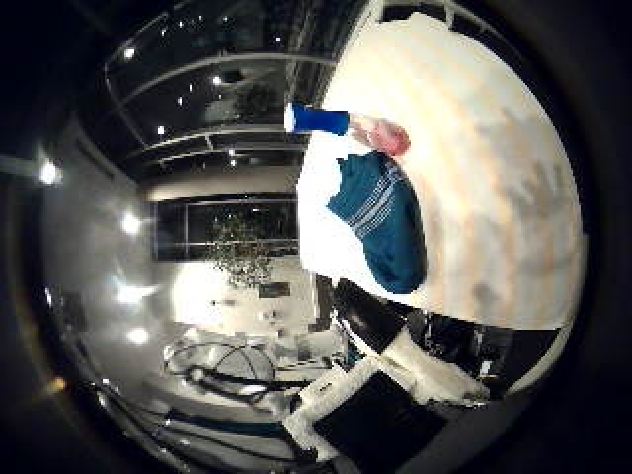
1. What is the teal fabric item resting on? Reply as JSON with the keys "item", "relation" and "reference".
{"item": "teal fabric item", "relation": "on", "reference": "pale tabletop"}
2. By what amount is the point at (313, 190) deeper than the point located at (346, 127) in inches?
32.2
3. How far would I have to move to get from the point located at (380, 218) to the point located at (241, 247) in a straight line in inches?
101.8
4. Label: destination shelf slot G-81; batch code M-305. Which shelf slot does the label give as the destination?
Slot G-81
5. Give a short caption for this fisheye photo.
Striped teal fabric on a pale table
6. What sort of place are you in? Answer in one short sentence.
You are in an indoor room with dark windows and several bright lights.
